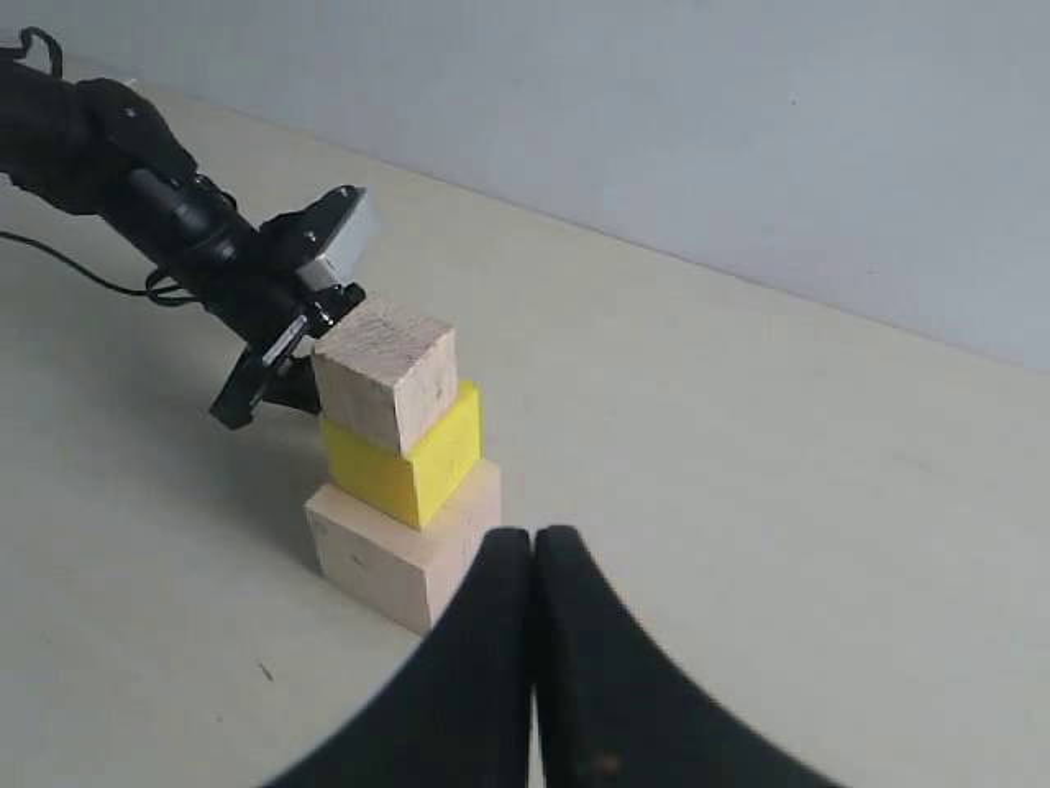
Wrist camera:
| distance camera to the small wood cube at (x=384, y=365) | 37.0 cm |
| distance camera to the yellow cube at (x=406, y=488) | 41.3 cm |
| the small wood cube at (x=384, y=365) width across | 7.1 cm |
